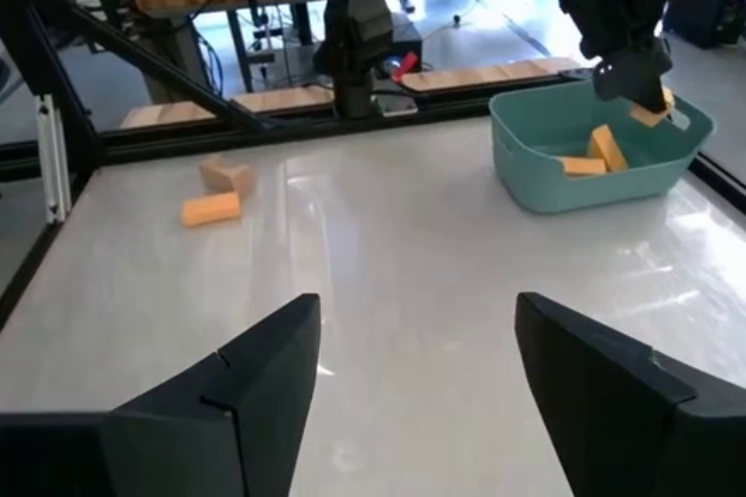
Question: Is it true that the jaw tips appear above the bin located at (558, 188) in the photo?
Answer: no

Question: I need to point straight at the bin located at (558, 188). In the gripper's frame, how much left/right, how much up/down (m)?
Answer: right 0.158, down 0.055

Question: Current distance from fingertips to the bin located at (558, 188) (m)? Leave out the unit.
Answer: 0.377

